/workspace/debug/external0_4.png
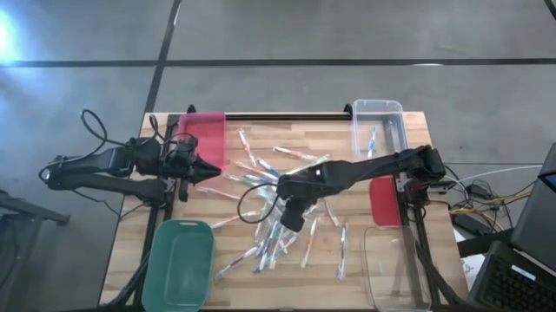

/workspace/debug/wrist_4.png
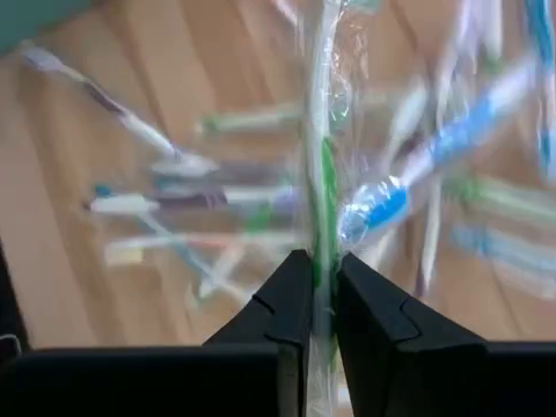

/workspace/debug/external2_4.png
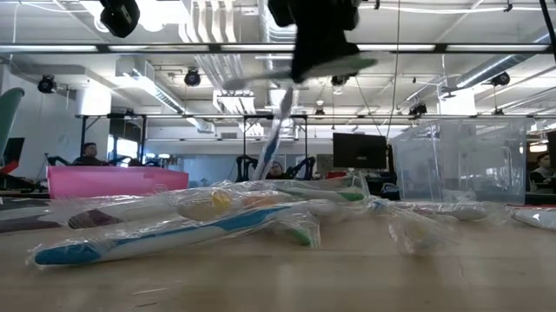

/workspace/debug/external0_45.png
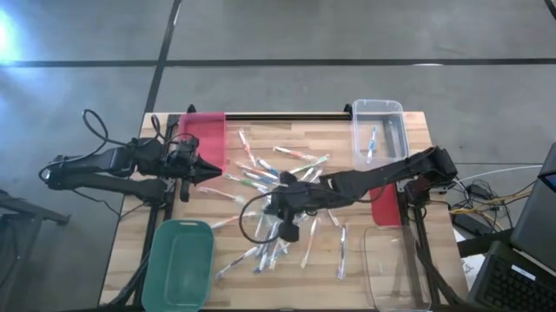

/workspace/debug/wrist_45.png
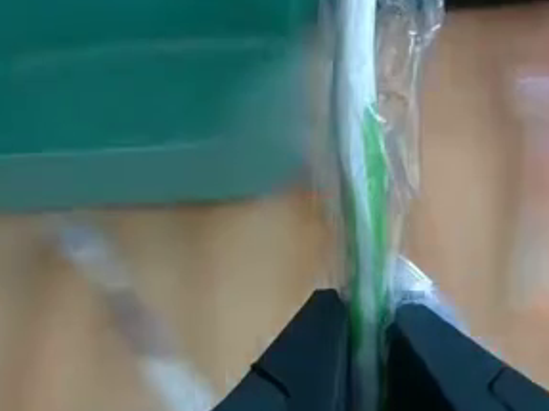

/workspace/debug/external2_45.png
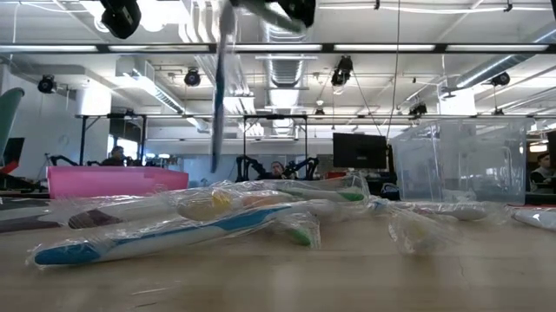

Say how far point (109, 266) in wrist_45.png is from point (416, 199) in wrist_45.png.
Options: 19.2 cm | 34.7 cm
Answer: 19.2 cm
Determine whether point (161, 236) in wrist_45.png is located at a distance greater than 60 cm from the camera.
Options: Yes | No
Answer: No
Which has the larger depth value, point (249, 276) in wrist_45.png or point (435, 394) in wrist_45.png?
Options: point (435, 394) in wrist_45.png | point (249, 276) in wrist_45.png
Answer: point (249, 276) in wrist_45.png
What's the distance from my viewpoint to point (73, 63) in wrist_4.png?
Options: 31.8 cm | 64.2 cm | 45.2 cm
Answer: 31.8 cm
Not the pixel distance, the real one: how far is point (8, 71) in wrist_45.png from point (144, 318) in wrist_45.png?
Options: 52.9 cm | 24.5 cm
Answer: 24.5 cm
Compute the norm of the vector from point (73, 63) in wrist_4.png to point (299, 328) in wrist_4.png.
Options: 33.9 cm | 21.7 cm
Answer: 33.9 cm
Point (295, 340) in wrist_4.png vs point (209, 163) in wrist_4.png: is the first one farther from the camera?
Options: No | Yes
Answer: No
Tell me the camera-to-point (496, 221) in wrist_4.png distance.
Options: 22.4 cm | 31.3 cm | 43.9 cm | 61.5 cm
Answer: 22.4 cm
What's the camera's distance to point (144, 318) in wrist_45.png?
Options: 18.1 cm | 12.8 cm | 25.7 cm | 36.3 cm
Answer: 36.3 cm
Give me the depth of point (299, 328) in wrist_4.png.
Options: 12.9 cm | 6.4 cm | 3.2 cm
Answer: 6.4 cm
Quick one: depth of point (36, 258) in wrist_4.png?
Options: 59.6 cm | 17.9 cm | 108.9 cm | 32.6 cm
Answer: 32.6 cm
